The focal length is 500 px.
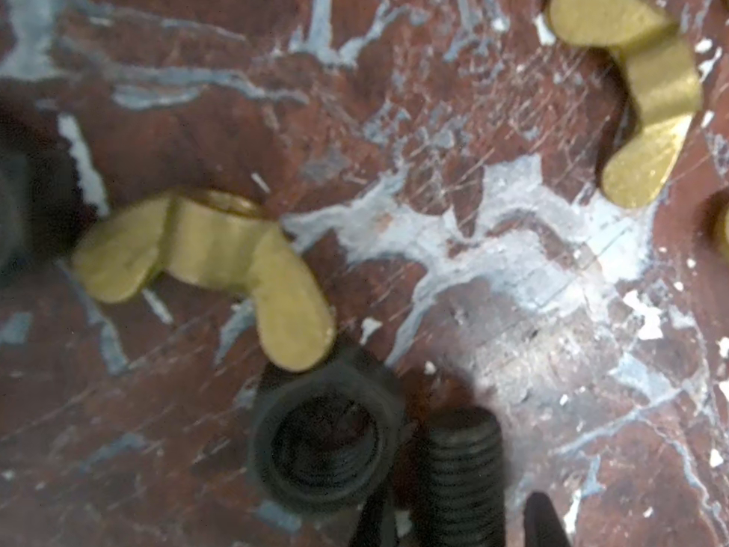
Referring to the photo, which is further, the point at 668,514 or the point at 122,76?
the point at 668,514

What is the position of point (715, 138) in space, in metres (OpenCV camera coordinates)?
(0.071, -0.026, 0.089)

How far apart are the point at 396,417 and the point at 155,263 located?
43 millimetres

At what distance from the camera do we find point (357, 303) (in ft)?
0.308

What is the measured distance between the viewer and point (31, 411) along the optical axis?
96 millimetres

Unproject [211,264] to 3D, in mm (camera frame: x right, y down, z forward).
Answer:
(-20, -2, 78)

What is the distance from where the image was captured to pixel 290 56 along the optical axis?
0.084 meters

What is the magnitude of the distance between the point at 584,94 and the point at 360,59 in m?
0.041

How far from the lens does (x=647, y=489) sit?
107mm

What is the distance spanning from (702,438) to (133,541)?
0.383 ft

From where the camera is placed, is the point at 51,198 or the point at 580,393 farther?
the point at 580,393

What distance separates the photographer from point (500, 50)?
8.4 cm

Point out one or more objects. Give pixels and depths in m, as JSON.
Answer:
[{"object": "black screw", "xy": [463, 515], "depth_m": 0.087}]

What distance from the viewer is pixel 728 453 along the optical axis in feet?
0.348

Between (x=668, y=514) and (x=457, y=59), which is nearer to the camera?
(x=457, y=59)

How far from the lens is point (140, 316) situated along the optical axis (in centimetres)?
9.3

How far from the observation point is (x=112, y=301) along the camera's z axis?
89 mm

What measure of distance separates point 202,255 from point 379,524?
0.156ft
